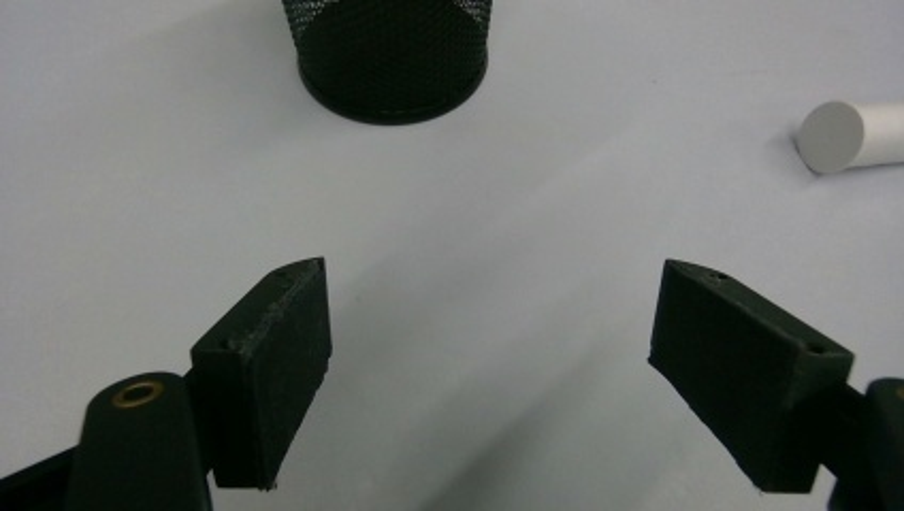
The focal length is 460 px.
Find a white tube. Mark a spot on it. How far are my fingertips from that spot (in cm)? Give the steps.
Where the fingertips would meet: at (491, 286), depth ≈ 11.4 cm
White tube: at (851, 133), depth ≈ 17.0 cm
Ahead = object depth - fingertip depth = 17.0 - 11.4 = 5.6 cm
Right of the fingertips ≈ 13.9 cm
Down from the fingertips ≈ -5.3 cm
Straight-line distance = √(ahead² + right² + down²) = √(5.6² + 13.9² + (-5.3)²) = 15.9 cm
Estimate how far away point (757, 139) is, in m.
0.197
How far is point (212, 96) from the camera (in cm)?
20.0
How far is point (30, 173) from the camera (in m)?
0.179
